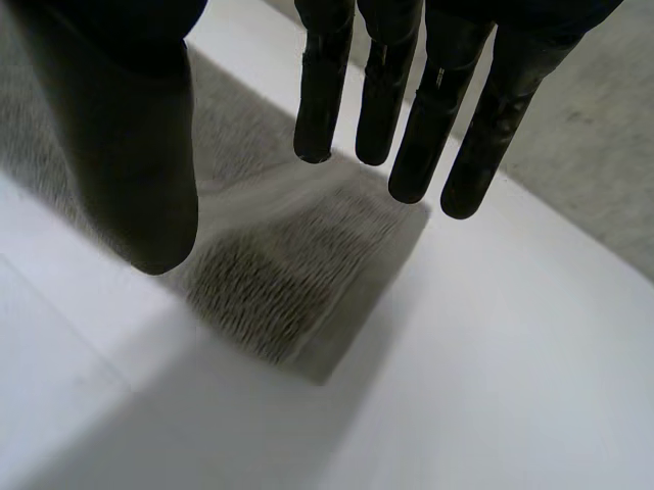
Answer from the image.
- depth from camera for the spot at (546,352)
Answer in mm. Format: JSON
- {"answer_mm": 286}
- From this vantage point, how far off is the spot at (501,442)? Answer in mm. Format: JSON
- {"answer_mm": 209}
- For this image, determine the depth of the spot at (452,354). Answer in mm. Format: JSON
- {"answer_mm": 236}
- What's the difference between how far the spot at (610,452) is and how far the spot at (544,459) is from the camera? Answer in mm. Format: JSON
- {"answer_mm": 33}
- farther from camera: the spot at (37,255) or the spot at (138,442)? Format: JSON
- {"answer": "spot at (37,255)"}
